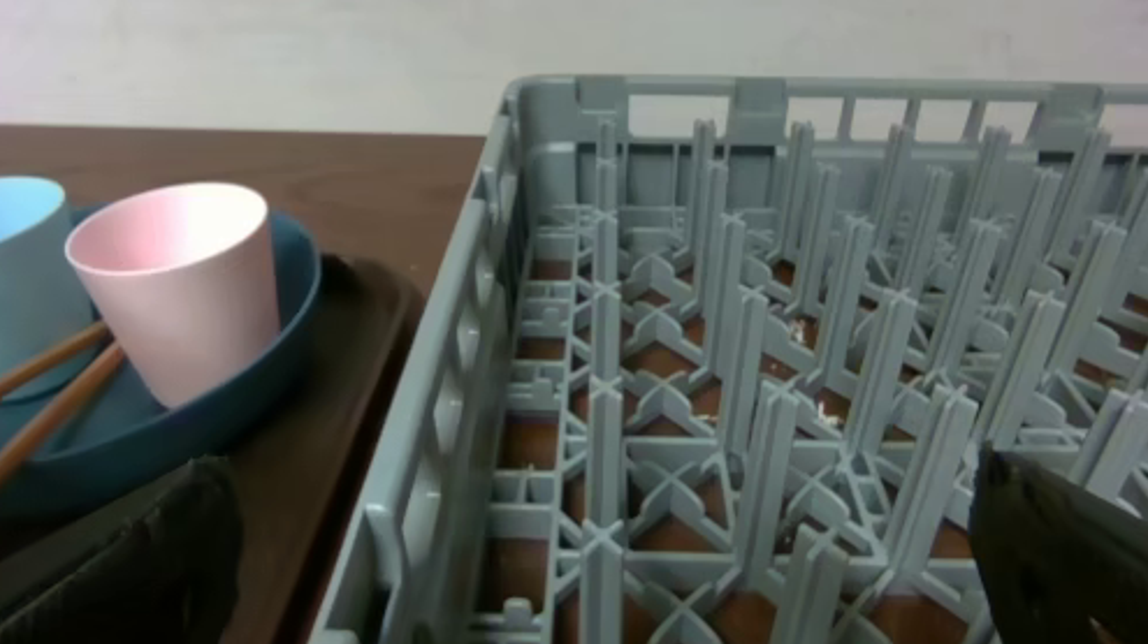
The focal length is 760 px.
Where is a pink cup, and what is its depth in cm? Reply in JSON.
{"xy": [175, 274], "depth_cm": 28.3}
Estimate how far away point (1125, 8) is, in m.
0.54
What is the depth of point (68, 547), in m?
0.07
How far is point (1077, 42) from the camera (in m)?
0.55
